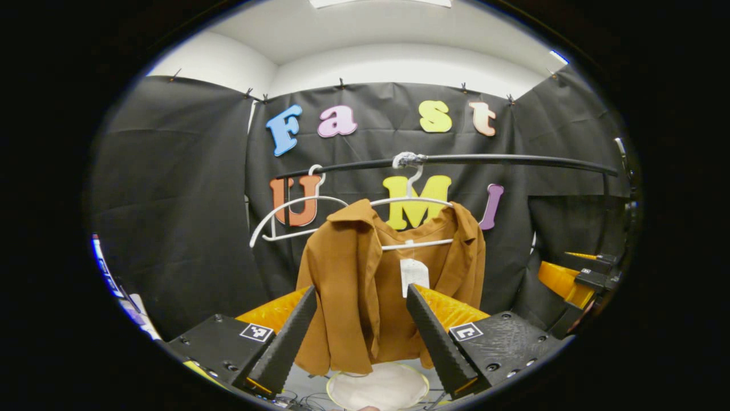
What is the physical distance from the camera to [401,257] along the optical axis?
0.303 meters

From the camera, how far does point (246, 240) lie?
32.96 inches

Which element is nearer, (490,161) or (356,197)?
(490,161)

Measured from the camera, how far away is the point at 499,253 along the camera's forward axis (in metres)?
0.733

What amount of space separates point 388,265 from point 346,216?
0.127m

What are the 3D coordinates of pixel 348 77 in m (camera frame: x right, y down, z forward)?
(-0.099, -0.910, 0.834)

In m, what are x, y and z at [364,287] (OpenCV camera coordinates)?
(0.000, 0.146, 0.264)

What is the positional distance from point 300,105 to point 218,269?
1138 mm

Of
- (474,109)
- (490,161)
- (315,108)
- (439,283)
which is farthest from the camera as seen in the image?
(315,108)

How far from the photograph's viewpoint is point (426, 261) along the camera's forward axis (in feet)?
1.012

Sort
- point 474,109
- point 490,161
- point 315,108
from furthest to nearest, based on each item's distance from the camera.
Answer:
point 315,108, point 474,109, point 490,161

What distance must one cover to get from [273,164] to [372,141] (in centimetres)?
56.6

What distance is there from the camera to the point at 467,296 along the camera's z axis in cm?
27.2

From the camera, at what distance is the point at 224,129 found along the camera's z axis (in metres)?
0.720

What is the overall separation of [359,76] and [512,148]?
0.991m

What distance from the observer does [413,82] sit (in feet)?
2.548

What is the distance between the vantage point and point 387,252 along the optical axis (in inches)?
11.90

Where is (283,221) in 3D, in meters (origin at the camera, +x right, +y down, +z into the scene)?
(-0.439, 0.086, 0.900)

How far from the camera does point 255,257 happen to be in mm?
891

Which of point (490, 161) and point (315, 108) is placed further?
point (315, 108)

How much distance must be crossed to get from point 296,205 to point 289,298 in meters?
0.845

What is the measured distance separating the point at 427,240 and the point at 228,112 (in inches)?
49.79
